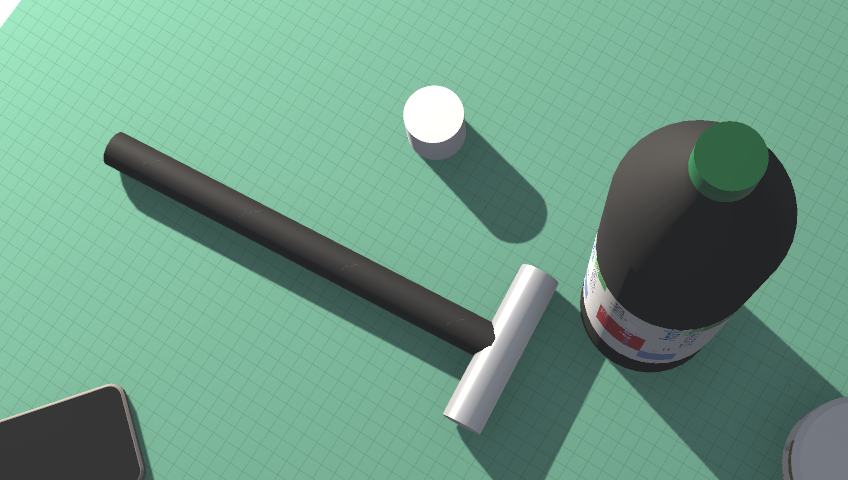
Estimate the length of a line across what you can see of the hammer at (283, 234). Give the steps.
Actual size ~ 31.2 cm
Edge pixels: (108, 143), (519, 357)
Size in the image = sqrt((519 - 108)**2 + (357 - 143)**2) = 463 px
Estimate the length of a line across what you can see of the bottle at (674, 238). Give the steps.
Actual size ~ 8.8 cm
Edge pixels: (612, 179), (744, 303)
Size in the image = sqrt((744 - 612)**2 + (303 - 179)**2) = 181 px
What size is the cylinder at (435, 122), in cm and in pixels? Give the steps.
Actual size ~ 4.9 cm
Edge pixels: (426, 87), (444, 158)
Size in the image = sqrt((444 - 426)**2 + (158 - 87)**2) = 73 px
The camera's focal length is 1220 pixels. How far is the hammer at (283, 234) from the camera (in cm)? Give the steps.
Depth = focal length * actual size / size in the image = 1220 * 31.2 / 463 = 82.2 cm
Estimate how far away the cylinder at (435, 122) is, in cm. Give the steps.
Depth = focal length * actual size / size in the image = 1220 * 4.9 / 73 = 81.9 cm
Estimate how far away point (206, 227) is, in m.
0.83
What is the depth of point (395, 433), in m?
0.79
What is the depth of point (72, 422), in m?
0.79
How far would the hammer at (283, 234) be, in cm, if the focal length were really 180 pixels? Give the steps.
Depth = focal length * actual size / size in the image = 180 * 31.2 / 463 = 12.1 cm
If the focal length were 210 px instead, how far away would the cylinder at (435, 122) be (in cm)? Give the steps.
Depth = focal length * actual size / size in the image = 210 * 4.9 / 73 = 14.1 cm
